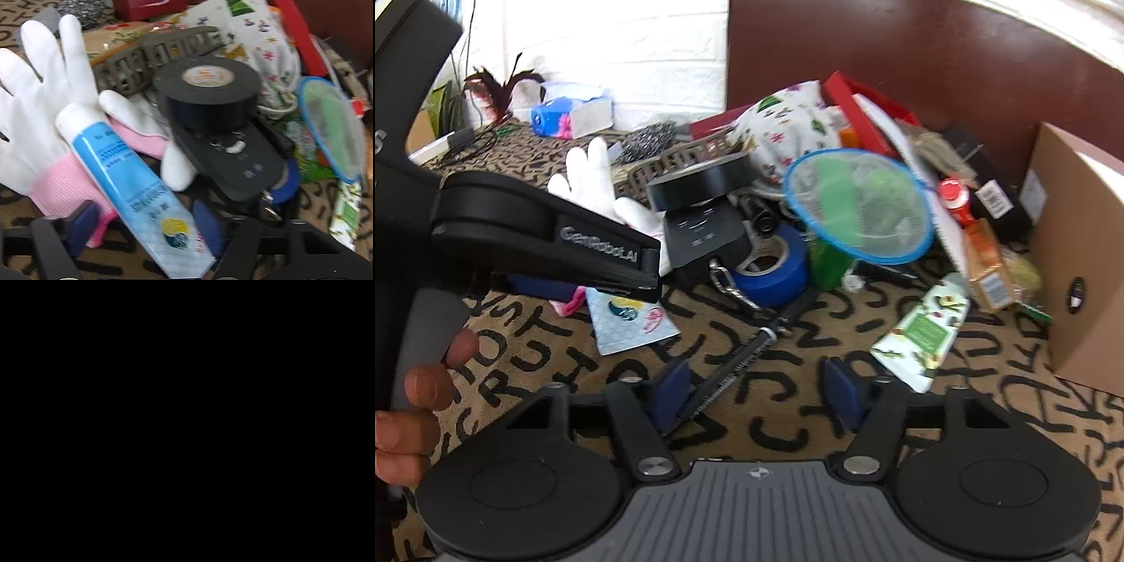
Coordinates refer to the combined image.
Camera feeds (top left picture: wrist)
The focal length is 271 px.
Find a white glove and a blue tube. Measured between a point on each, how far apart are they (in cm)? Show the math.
White glove: pixel (16, 119), depth ~ 16.2 cm
Blue tube: pixel (122, 173), depth ~ 16.0 cm
Gap across the image ~ 7.7 cm
Depth gap = 16.2 - 16.0 = 0.2 cm
Total distance = sqrt(gap across the image**2 + depth gap**2) = sqrt(7.7**2 + 0.2**2) = 7.7 cm
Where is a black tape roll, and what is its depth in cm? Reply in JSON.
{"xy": [209, 97], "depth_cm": 16.4}
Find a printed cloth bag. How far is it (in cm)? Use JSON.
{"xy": [256, 39], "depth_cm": 20.4}
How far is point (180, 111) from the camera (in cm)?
17.1
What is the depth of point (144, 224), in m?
0.15
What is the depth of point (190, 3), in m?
0.38
